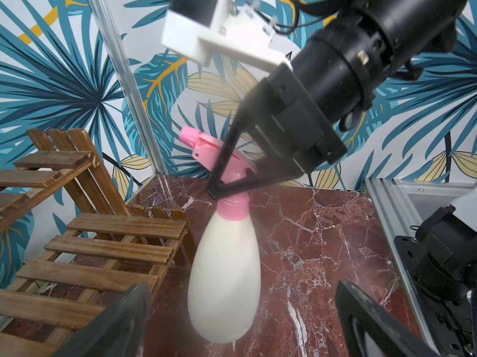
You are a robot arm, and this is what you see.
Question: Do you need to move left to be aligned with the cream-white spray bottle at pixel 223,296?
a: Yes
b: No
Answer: a

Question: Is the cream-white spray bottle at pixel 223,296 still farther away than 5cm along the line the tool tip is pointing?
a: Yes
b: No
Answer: a

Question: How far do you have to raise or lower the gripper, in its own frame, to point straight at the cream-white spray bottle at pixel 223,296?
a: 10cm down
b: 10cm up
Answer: a

